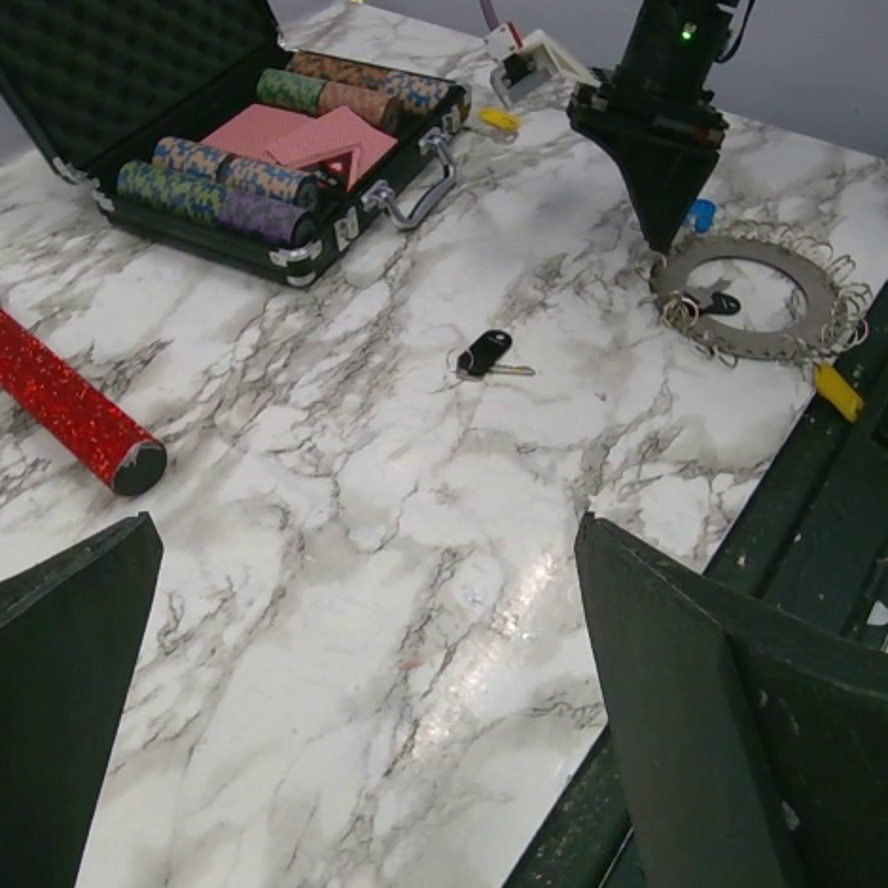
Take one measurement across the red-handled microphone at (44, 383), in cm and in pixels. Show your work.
Physical size ≈ 3.7 cm
Opposite edges: (23, 408), (63, 362)
Size in pixels = √((63 − 23)² + (408 − 362)²) = 61 px
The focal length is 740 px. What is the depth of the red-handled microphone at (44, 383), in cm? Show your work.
Distance from the camera = focal length × physical size ÷ size in pixels = 740 × 3.7 ÷ 61 = 44.9 cm
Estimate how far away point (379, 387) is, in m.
0.495
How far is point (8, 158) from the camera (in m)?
0.704
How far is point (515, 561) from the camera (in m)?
0.408
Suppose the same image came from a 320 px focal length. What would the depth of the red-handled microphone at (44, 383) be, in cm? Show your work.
Distance from the camera = focal length × physical size ÷ size in pixels = 320 × 3.7 ÷ 61 = 19.4 cm
